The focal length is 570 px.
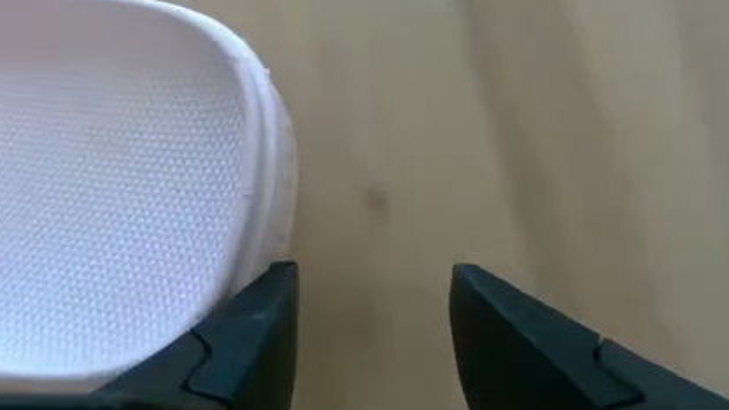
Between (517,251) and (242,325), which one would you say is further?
(517,251)

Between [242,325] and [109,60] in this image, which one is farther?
[109,60]

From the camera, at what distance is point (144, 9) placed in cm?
12.2

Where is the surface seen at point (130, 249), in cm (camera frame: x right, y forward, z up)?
(-5.1, 11.9, -1.0)

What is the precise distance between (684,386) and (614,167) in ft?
0.242

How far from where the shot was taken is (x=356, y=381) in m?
0.123

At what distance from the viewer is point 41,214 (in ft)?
0.395

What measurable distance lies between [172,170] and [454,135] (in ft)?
0.208

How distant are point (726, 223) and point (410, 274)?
0.070m

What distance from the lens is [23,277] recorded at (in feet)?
0.388

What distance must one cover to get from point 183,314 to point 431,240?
0.183 feet

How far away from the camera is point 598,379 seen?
6.6cm

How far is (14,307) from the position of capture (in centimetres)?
11.7

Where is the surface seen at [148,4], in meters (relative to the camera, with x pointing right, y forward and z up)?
(-0.048, 0.122, 0.045)

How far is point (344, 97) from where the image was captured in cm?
13.0

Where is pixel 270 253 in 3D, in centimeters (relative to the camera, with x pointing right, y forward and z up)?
(-2.0, 12.2, -1.0)

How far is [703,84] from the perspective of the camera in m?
0.133

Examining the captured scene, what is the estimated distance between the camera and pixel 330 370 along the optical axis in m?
0.123
